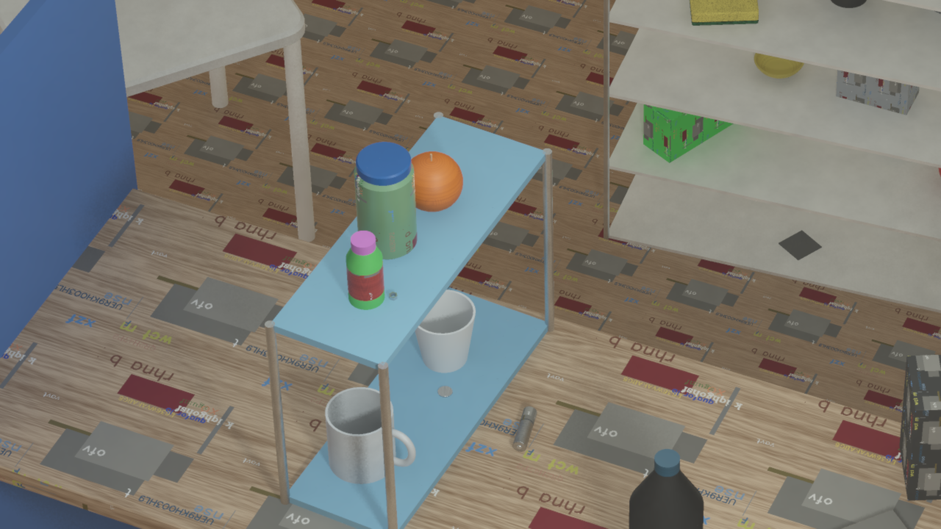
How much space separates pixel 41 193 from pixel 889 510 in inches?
46.72

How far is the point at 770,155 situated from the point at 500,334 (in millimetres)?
1236

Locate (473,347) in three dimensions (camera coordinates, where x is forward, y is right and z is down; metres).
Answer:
(4.772, 0.003, 0.109)

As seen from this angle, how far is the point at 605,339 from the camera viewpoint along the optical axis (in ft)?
15.72

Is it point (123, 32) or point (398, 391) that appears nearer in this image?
point (398, 391)

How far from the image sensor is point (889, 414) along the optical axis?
5.70 meters

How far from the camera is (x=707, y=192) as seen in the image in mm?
6074

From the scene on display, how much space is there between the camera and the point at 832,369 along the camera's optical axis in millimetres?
5774

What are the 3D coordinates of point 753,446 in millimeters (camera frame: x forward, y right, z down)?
(4644, 363, 233)

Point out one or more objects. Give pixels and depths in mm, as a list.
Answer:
- coin (445, 391): 4711 mm
- jar (387, 198): 4376 mm

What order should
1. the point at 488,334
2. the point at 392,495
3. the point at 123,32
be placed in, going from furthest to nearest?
the point at 123,32 > the point at 488,334 > the point at 392,495

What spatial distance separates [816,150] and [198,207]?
104.0 cm

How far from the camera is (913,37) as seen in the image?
5.63 meters

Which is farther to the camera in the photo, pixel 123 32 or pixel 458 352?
pixel 123 32

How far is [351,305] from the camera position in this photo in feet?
14.43

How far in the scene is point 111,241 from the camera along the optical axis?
495.4 cm

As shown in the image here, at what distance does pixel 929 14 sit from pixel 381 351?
64.74 inches

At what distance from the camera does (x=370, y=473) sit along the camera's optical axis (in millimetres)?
4588
